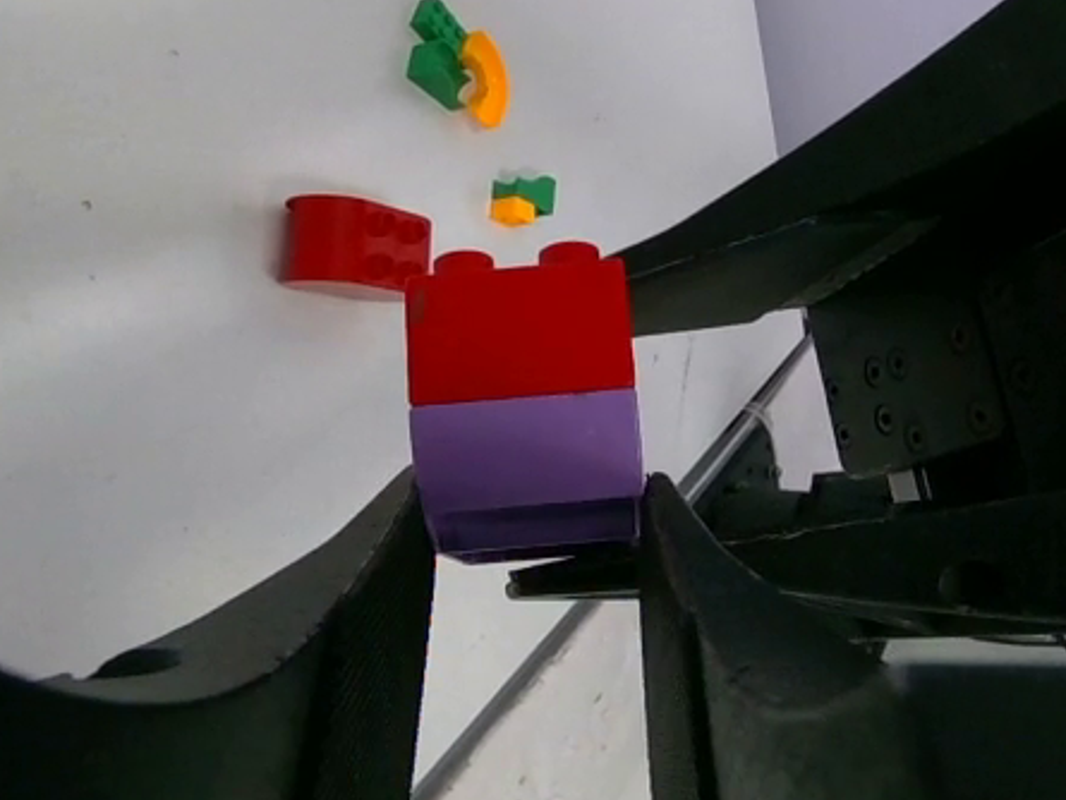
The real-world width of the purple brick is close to 3 centimeters.
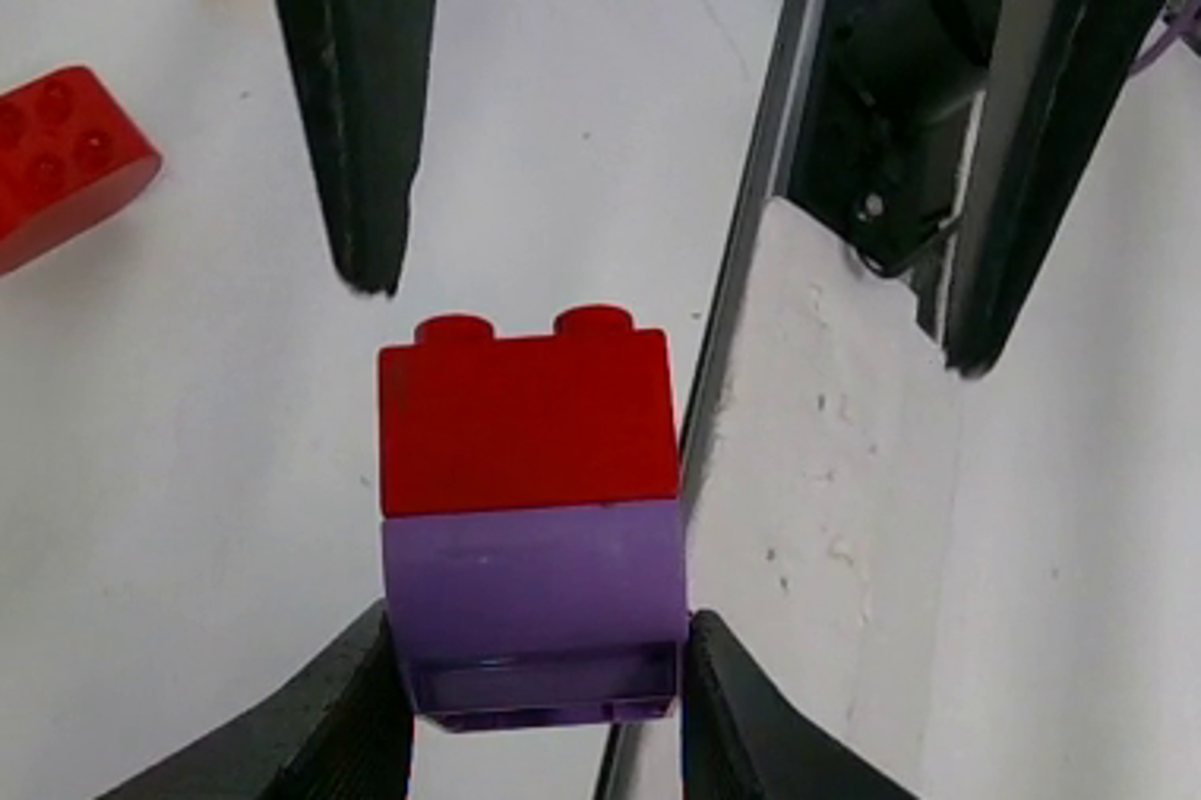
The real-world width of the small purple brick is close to 3 centimeters.
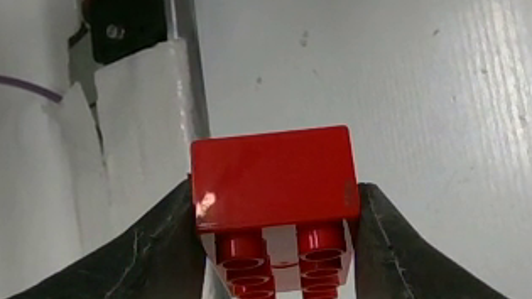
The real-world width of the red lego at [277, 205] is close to 3 centimeters.
